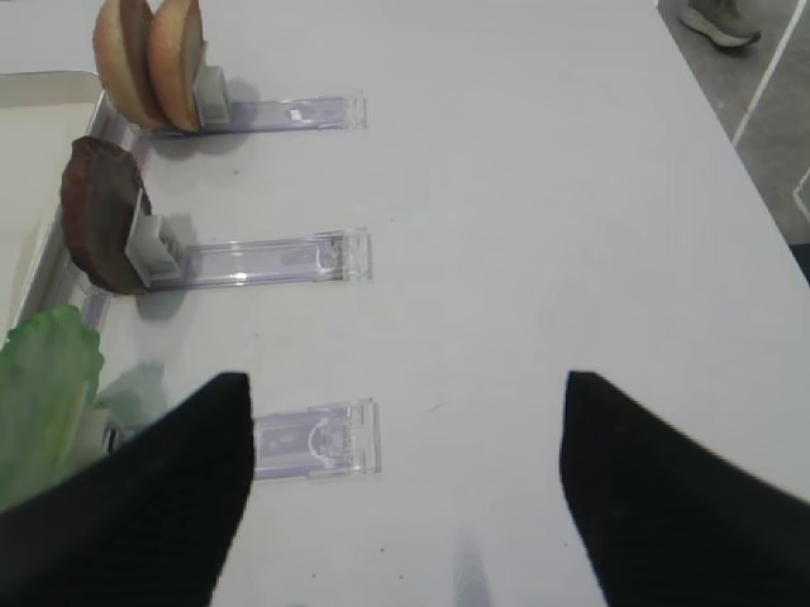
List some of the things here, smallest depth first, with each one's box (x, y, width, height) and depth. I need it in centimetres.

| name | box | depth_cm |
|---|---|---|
| green lettuce leaf | [0, 306, 104, 205] | 27.6 |
| clear plastic rail | [254, 400, 127, 79] | 32.9 |
| brown burger patty | [61, 137, 86, 158] | 33.4 |
| clear plastic rail | [149, 228, 223, 63] | 40.5 |
| white tray | [0, 71, 101, 262] | 49.1 |
| clear plastic rail | [153, 94, 213, 44] | 49.4 |
| gray shoe | [681, 0, 80, 48] | 202.0 |

